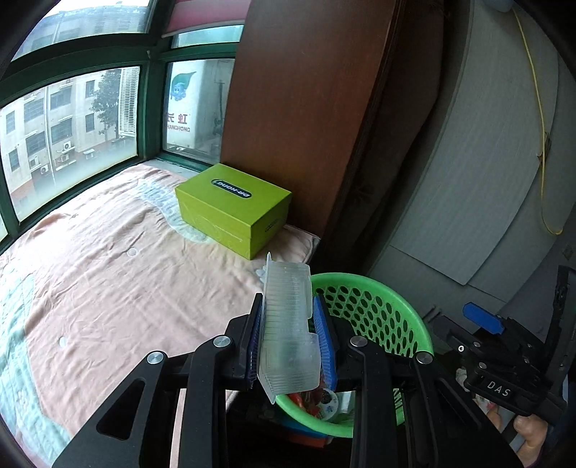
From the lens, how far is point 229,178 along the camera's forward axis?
45.2 centimetres

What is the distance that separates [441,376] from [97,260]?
0.511 meters

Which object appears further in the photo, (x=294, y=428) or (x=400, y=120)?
(x=400, y=120)

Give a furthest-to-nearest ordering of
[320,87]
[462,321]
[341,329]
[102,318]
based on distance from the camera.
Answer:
[462,321] → [320,87] → [102,318] → [341,329]

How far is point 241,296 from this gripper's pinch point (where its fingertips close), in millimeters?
237

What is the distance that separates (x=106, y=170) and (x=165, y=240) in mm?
512

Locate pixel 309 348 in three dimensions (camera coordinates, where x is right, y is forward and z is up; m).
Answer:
(0.010, 0.095, -0.048)

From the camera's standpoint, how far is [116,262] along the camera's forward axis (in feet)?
1.104

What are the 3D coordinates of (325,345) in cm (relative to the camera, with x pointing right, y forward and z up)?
(1.5, 8.1, -4.0)

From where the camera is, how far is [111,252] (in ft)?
1.144

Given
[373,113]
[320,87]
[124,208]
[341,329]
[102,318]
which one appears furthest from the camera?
[124,208]

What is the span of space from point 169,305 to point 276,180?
336 millimetres

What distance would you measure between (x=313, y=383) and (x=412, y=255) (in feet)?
2.342

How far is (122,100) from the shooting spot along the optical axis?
0.491 metres

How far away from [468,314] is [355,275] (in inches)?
8.63

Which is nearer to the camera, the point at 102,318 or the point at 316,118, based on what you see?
the point at 102,318

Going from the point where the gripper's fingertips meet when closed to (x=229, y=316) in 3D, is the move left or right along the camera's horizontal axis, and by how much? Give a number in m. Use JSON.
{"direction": "left", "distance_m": 0.088}

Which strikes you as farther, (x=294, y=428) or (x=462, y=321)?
(x=462, y=321)

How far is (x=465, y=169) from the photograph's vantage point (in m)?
0.450

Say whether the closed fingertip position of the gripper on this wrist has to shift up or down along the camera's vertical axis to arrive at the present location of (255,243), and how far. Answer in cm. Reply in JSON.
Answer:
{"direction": "up", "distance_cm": 3.7}

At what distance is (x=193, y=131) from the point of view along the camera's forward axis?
2.901 ft

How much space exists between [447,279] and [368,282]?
1.740ft

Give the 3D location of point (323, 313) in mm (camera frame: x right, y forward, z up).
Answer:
(17, 100, -32)

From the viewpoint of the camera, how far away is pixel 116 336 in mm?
237

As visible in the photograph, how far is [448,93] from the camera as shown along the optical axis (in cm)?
40.1

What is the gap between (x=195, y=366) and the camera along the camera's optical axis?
6.1 cm

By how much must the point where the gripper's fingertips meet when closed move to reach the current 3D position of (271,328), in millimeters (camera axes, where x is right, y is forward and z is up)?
(-7, -27, -6)
